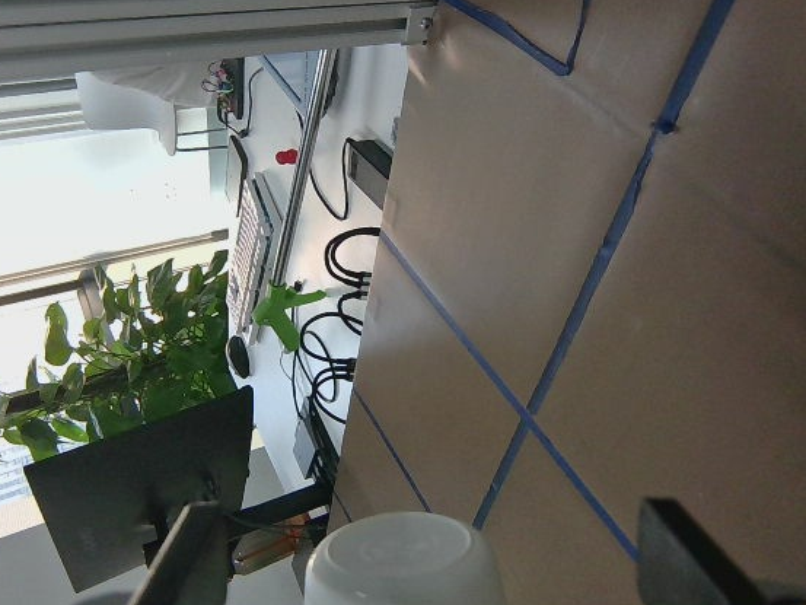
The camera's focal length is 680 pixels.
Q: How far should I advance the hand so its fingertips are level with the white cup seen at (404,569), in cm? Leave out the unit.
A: 2.9
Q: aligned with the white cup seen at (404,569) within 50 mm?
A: Yes
